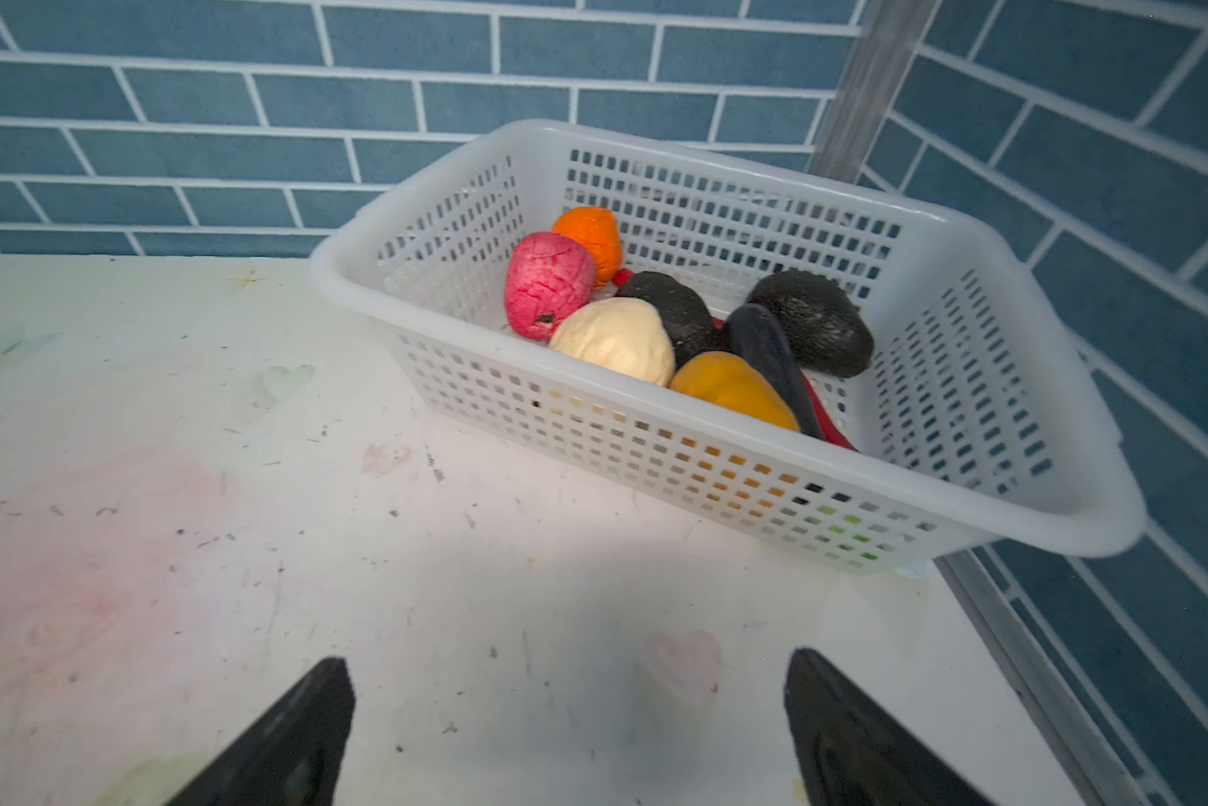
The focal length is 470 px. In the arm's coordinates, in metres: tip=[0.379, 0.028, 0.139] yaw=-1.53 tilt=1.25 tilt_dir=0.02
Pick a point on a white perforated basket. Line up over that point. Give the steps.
White perforated basket: at (675, 443)
Spot straight below the gripper: (538, 792)
Error right in the image ≈ 0.057 m
Error up in the image ≈ 0.108 m
Image right, in the arm's axes = (cos(yaw), sin(yaw)) = (cos(-1.53), sin(-1.53)) = (0.041, -0.999)
Image up, in the arm's axes = (-sin(yaw), cos(yaw)) = (0.999, 0.041)
Move = error right × image right + error up × image up = 0.057 × (0.041, -0.999) + 0.108 × (0.999, 0.041) = (0.110, -0.053) m
Goal = tip + move = (0.379, 0.028) + (0.110, -0.053) = (0.489, -0.025) m
Distance to move = √(0.110² + (-0.053)²) = 0.122 m
Lined up to begin with (within 0.02 m)? 0.122 ≥ 0.02, so no
